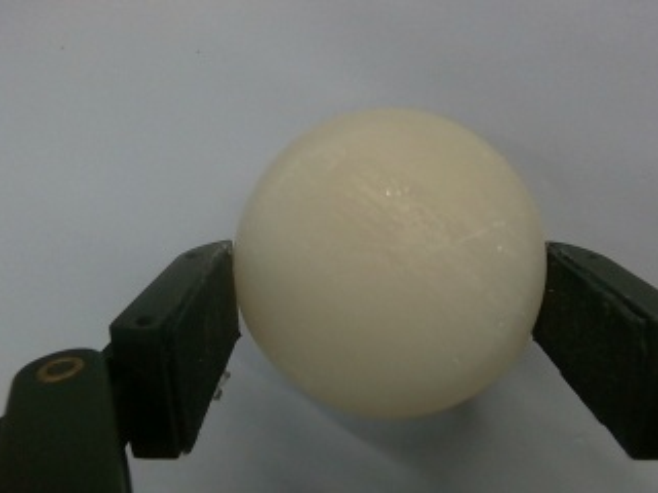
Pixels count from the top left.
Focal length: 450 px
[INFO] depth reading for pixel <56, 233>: 13.2 cm.
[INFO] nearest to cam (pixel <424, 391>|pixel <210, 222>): Pixel <424, 391>.
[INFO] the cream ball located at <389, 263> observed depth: 7.6 cm.
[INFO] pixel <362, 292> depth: 7.7 cm.
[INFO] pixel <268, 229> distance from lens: 8.2 cm.
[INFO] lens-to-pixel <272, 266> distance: 8.1 cm.
